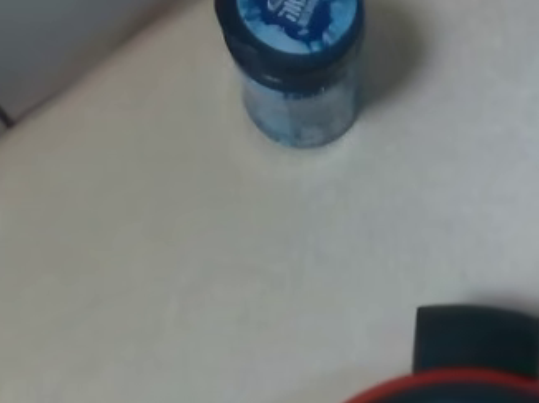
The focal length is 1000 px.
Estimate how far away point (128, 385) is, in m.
0.41
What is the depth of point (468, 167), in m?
0.42
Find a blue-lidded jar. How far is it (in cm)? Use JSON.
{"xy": [290, 14], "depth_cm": 33.0}
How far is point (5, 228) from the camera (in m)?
0.42
